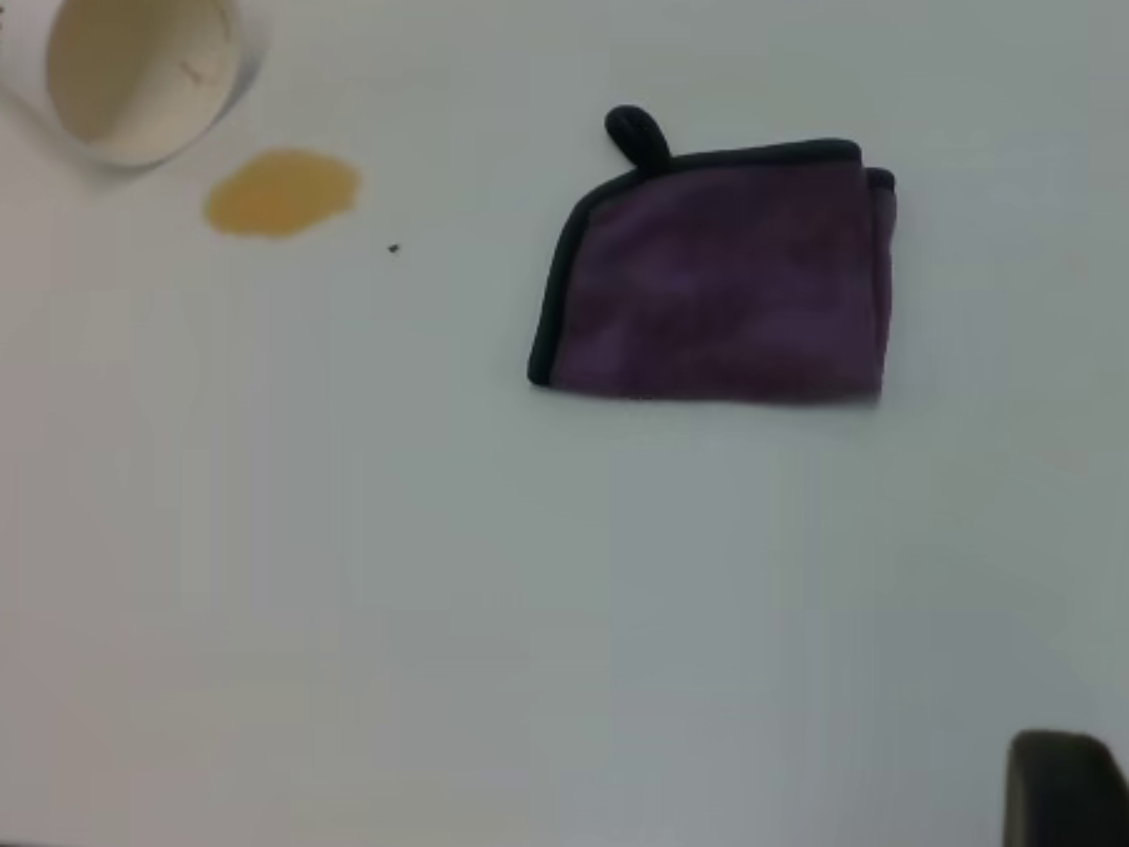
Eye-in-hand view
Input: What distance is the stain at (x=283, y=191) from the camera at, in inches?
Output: 24.1
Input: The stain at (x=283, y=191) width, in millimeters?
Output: 57
